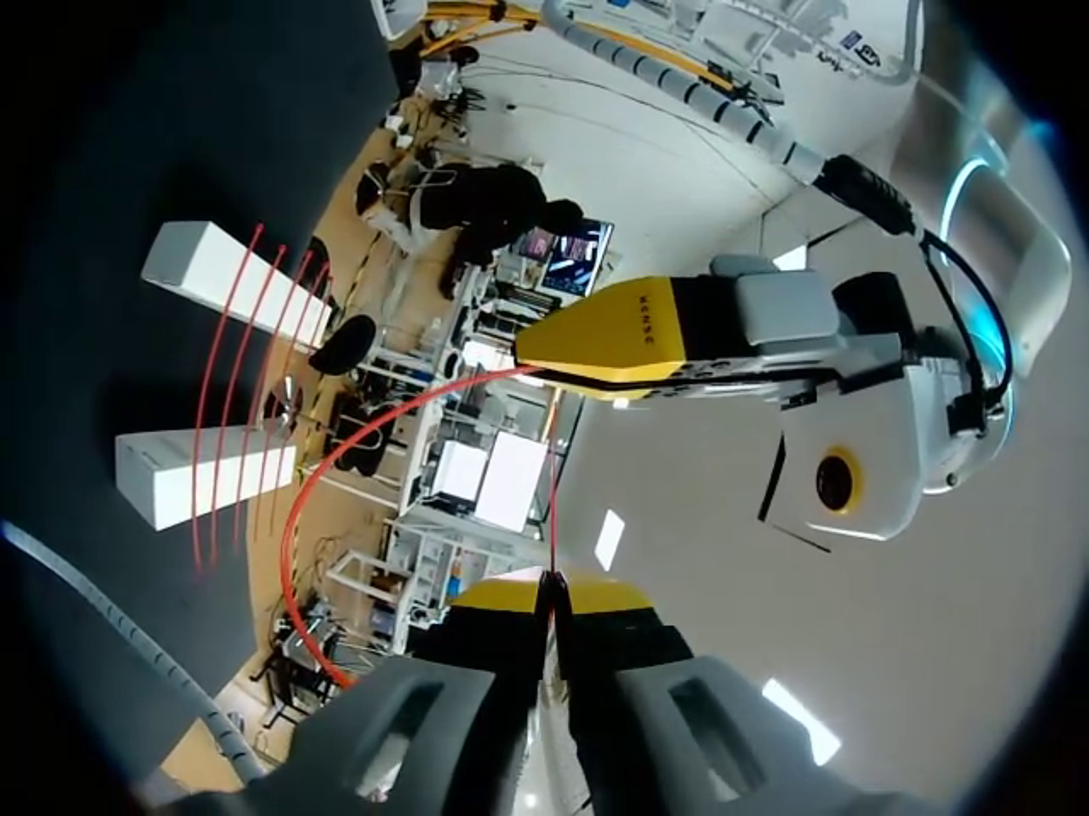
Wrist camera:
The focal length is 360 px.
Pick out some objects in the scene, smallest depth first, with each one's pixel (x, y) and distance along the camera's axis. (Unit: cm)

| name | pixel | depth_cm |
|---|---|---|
| black office chair | [351, 342] | 103.8 |
| white desk | [467, 286] | 186.8 |
| white desk | [429, 415] | 196.3 |
| computer monitor | [506, 495] | 229.8 |
| computer monitor | [461, 466] | 232.7 |
| computer monitor | [536, 243] | 235.1 |
| computer monitor | [575, 260] | 235.4 |

